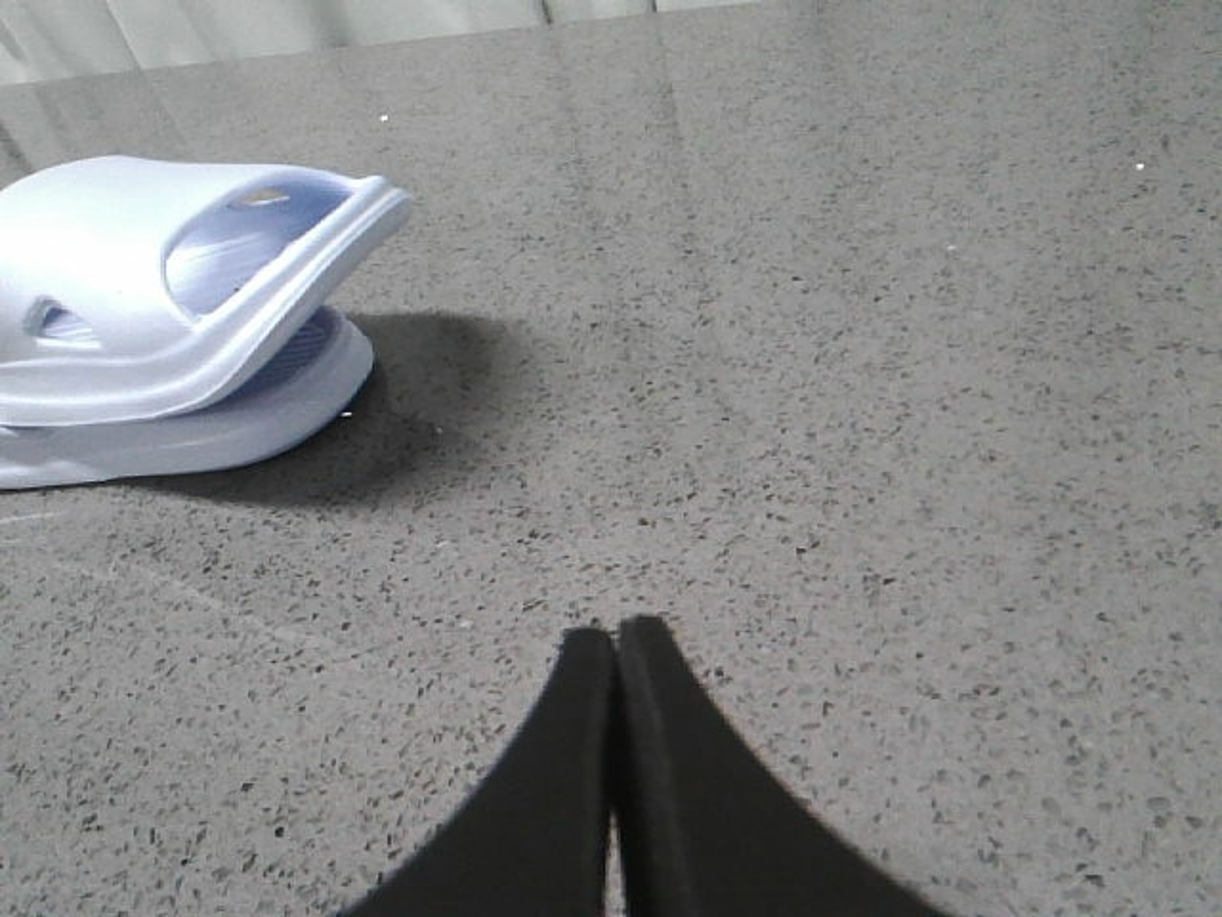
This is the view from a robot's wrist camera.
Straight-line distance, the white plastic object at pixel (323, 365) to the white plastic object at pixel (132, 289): 7.2 cm.
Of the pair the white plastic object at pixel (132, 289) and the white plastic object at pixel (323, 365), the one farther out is the white plastic object at pixel (323, 365).
